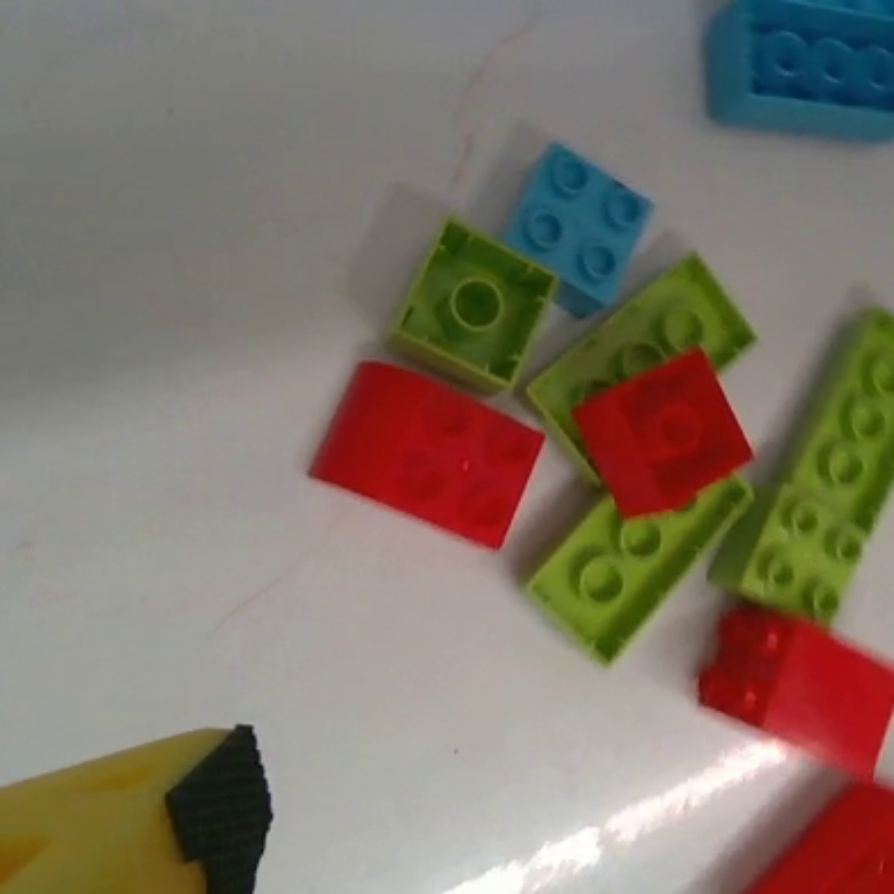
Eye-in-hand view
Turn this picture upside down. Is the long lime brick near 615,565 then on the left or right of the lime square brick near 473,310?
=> Left
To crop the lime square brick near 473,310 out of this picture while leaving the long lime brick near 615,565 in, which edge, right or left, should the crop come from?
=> Left
